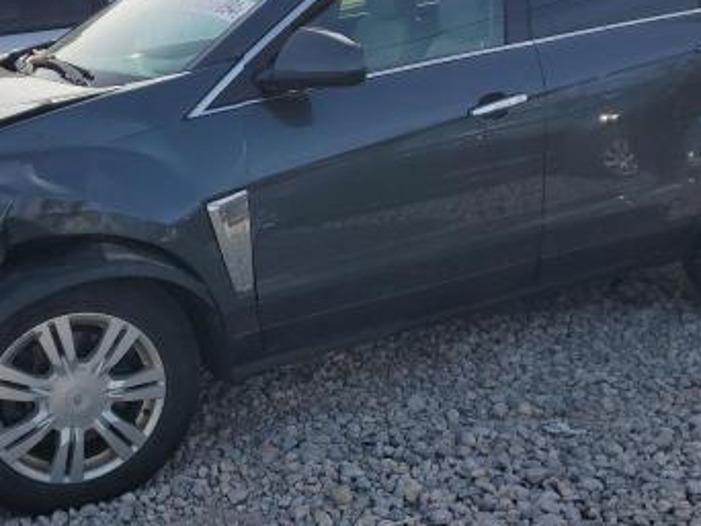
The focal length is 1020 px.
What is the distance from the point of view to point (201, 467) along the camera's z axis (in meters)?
3.46

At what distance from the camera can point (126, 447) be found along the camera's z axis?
3229 millimetres

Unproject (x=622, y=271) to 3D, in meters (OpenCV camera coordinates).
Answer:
(1.11, 0.03, 4.27)

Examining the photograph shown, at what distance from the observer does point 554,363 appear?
4182 millimetres

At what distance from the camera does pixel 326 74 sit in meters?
3.24

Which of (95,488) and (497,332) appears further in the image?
(497,332)

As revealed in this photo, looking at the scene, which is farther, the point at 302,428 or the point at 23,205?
the point at 302,428

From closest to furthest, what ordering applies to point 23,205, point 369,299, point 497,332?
point 23,205, point 369,299, point 497,332

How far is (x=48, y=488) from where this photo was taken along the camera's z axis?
10.2 feet

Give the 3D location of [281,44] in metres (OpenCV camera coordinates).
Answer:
(-0.23, -0.73, 3.37)

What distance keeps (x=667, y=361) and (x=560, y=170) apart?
3.13 feet

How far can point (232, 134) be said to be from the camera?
128 inches

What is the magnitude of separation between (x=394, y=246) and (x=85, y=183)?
1.12 m

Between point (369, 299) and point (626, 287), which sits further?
point (626, 287)

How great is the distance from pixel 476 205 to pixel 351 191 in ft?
1.75

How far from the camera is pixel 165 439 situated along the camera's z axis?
3299 mm

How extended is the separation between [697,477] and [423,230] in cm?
120

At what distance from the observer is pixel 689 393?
12.9ft

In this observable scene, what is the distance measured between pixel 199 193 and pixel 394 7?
41.8 inches

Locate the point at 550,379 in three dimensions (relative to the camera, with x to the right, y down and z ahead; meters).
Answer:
(0.78, 0.45, 4.05)

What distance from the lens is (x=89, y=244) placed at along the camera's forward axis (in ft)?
10.1

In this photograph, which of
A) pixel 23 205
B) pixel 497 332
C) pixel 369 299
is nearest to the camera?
pixel 23 205

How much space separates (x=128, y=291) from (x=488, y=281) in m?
1.42
